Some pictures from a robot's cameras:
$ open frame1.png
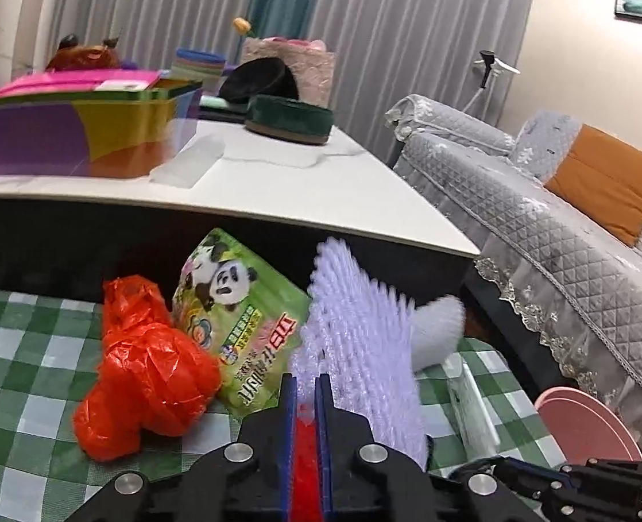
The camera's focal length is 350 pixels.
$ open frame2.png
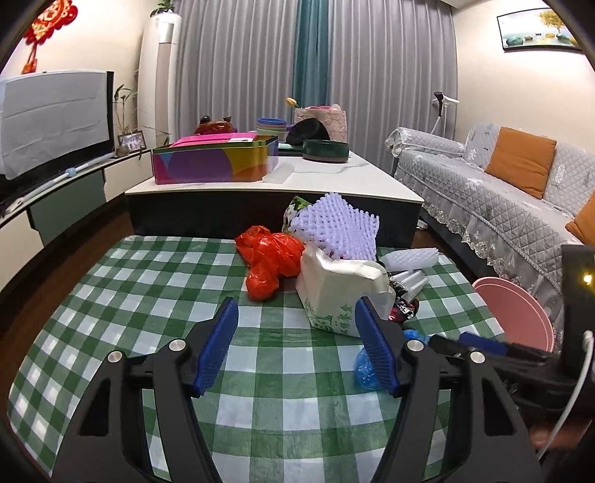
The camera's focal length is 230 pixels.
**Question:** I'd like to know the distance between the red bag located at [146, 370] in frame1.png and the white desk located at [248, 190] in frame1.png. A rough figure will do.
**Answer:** 18cm

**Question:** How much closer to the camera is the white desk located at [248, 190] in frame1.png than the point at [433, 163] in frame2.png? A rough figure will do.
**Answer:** 80cm

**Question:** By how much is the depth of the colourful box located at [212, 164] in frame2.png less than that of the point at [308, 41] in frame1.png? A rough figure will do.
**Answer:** 136cm

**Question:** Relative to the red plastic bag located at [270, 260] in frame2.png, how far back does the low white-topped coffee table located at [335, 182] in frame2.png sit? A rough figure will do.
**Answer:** 15cm

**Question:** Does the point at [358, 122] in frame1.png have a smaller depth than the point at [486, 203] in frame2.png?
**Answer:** no

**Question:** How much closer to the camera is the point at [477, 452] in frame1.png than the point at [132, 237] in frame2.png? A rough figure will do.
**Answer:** 18cm

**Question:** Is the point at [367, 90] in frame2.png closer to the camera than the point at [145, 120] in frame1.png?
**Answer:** no

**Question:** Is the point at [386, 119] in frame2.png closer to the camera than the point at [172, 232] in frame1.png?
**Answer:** no

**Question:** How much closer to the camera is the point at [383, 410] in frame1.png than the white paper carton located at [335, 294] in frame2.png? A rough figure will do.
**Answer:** 7cm

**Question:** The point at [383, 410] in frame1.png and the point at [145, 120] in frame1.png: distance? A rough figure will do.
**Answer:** 26cm

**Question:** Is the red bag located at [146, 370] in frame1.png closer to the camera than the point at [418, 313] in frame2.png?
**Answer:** yes

